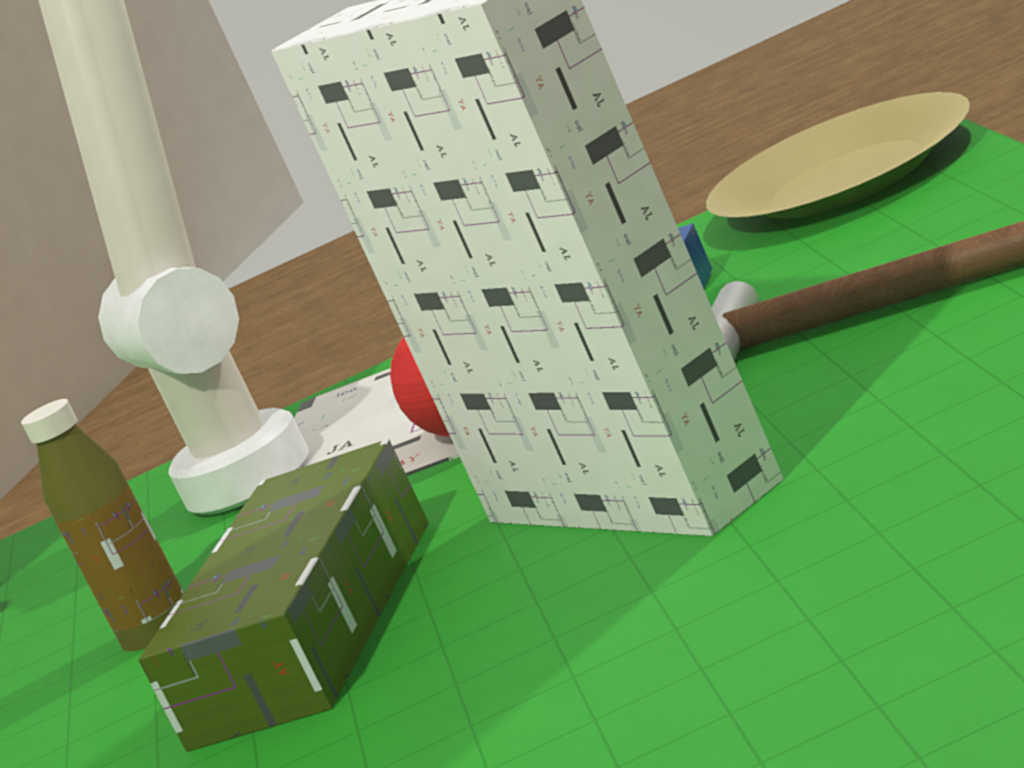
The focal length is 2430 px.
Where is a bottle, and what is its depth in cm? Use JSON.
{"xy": [103, 526], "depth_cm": 143.0}
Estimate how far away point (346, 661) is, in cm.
128.4
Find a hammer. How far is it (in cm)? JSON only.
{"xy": [864, 288], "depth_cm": 145.1}
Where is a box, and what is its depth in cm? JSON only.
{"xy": [286, 598], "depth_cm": 125.2}
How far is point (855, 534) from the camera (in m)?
1.18
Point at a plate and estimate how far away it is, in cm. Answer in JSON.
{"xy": [839, 159], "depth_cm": 178.9}
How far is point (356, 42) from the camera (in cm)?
125.6
